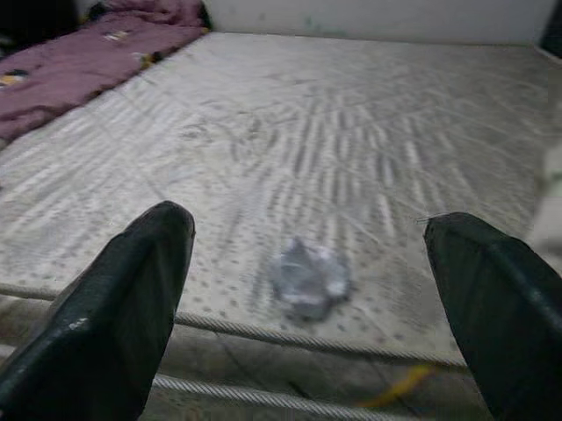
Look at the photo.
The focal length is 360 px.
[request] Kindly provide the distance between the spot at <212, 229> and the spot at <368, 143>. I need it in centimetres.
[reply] 35.6 cm
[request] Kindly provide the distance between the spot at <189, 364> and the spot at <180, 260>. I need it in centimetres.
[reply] 31.2 cm
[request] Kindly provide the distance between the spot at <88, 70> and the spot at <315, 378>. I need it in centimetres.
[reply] 96.5 cm
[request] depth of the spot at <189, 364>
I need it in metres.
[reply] 0.360 m
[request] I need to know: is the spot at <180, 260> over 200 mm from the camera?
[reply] No
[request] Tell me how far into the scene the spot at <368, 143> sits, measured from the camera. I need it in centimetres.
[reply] 67.2 cm
